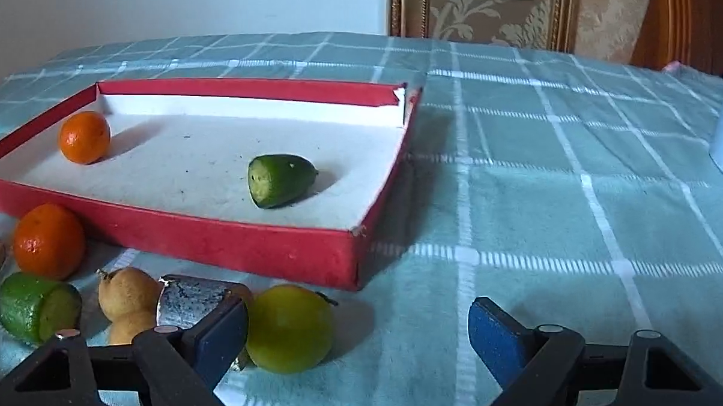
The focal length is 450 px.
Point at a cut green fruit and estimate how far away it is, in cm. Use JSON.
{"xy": [278, 179], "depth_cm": 25.0}
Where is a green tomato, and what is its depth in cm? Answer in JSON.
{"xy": [291, 324], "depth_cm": 15.1}
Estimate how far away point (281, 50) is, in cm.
57.9
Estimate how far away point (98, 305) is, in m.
0.191
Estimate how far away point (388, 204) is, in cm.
26.9
